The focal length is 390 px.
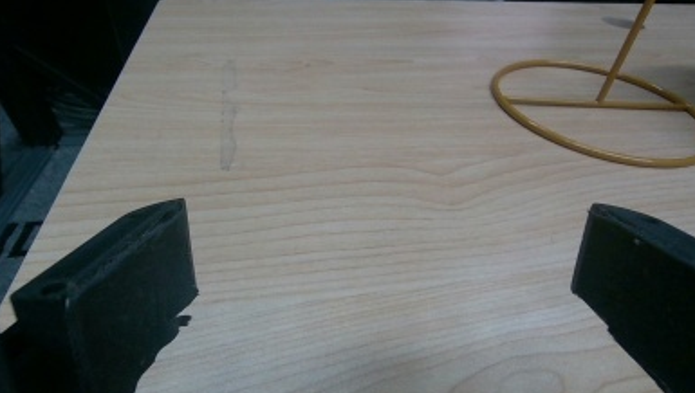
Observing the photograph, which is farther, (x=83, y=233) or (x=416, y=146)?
(x=416, y=146)

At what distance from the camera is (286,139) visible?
0.798 ft

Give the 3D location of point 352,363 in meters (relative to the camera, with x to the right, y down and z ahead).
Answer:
(0.002, 0.059, 0.137)

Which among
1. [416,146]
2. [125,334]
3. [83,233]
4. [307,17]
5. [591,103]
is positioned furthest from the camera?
[307,17]

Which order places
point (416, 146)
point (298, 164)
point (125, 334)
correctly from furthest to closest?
1. point (416, 146)
2. point (298, 164)
3. point (125, 334)

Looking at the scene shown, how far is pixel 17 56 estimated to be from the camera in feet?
3.34

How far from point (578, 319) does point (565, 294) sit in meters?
0.01

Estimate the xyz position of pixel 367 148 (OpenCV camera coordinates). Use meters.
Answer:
(0.012, -0.029, 0.242)

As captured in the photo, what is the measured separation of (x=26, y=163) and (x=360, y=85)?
1162mm

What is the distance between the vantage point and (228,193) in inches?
7.96

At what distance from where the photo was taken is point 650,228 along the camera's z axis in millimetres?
77

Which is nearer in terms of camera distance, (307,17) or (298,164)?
(298,164)

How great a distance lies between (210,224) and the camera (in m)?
0.18

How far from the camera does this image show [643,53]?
0.41 meters

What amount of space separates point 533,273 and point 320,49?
0.891ft

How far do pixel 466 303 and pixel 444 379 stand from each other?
0.04 m

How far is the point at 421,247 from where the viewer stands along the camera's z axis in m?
0.18

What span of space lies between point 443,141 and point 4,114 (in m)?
1.47

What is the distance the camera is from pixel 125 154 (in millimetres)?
223

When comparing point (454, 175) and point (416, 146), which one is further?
point (416, 146)

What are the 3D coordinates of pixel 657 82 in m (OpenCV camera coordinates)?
(0.280, -0.104, 0.353)

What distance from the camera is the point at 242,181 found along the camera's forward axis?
0.691 ft

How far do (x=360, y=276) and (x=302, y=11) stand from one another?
1.213 feet
